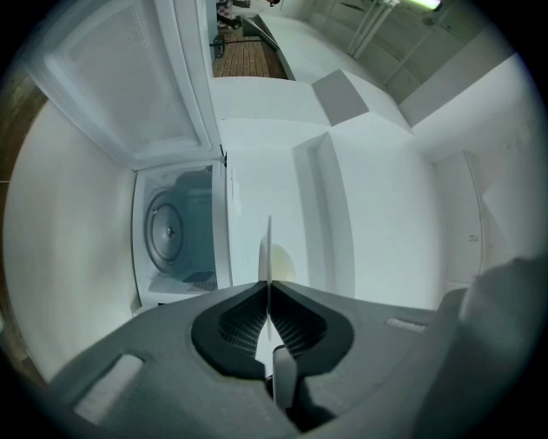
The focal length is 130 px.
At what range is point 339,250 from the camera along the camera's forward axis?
0.627m

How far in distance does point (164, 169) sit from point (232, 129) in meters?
0.413

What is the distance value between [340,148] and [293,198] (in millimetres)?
367

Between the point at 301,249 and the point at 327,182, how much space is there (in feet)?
1.279

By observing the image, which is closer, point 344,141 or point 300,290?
point 300,290

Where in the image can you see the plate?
[268, 245]

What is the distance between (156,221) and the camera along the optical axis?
0.279 m

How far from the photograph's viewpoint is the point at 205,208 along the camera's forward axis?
507 mm

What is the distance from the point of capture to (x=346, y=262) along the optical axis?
564 millimetres

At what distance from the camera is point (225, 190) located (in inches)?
10.51

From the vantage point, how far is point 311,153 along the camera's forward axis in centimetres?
74.2

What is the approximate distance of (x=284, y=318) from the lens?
8.4 centimetres

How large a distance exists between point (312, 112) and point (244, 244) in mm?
760

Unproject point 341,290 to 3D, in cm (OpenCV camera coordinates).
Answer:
(35.5, 37.2, 59.5)

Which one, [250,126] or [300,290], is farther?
[250,126]

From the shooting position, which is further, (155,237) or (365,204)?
(365,204)

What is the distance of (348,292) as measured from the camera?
21.25 inches

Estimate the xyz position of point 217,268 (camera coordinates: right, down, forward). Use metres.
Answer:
(-0.115, 0.100, 0.246)

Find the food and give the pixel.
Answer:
(282, 262)
